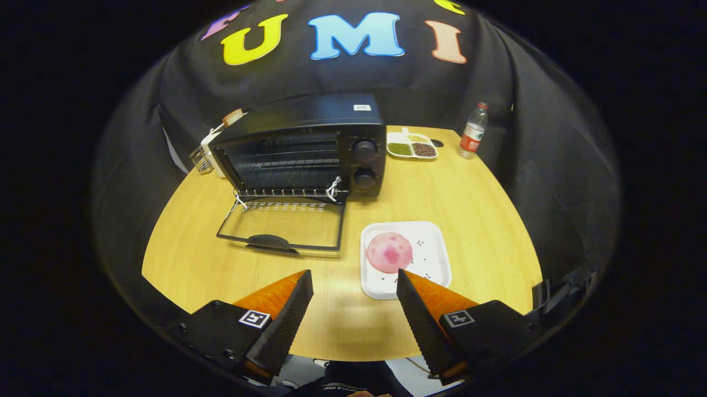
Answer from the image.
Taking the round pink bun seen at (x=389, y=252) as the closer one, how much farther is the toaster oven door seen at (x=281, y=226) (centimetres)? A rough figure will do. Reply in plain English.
Measured from the camera, the toaster oven door seen at (x=281, y=226) sits behind the round pink bun seen at (x=389, y=252) by 5 centimetres.
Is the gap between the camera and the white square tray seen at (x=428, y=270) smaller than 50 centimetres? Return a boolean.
true
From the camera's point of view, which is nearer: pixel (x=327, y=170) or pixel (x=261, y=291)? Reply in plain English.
Looking at pixel (x=327, y=170) and pixel (x=261, y=291), what sits nearer the lens is pixel (x=261, y=291).
